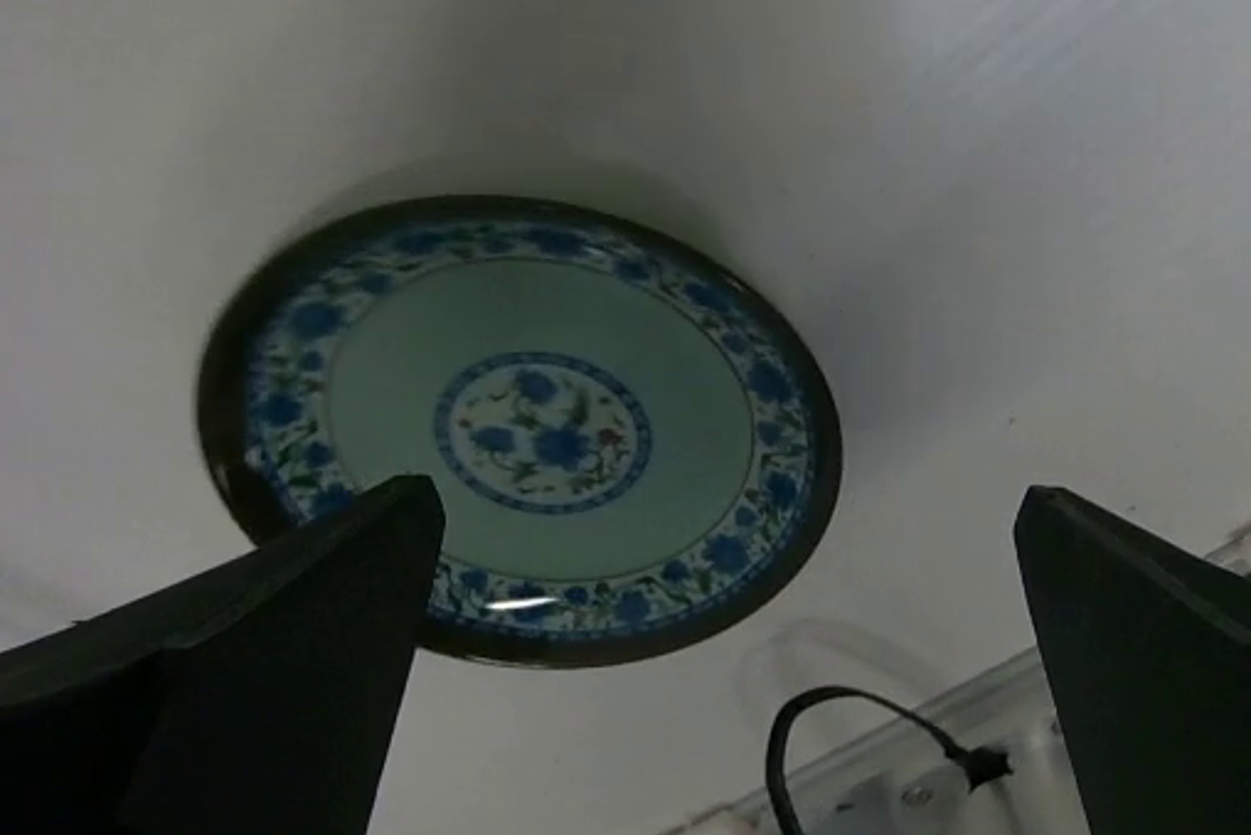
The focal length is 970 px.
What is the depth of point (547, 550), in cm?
26.7
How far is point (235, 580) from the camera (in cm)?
10.1
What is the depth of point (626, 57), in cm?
18.8
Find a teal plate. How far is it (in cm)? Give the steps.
Position in the image: (619, 419)
Endpoints: (266, 265), (783, 586)
Size in pixels = √((783 - 266)² + (586 - 265)²) = 609 px
Physical size ≈ 14.9 cm
Depth = focal length · physical size / size in pixels = 970 · 14.9 / 609 = 23.7 cm
